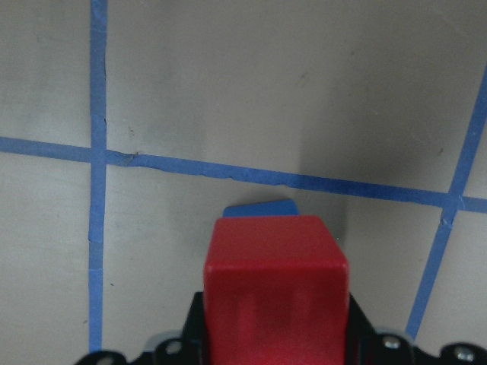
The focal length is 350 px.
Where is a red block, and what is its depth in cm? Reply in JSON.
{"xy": [276, 270], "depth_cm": 12.0}
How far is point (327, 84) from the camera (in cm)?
21.7
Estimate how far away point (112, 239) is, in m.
0.25
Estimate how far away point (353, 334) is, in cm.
12.4
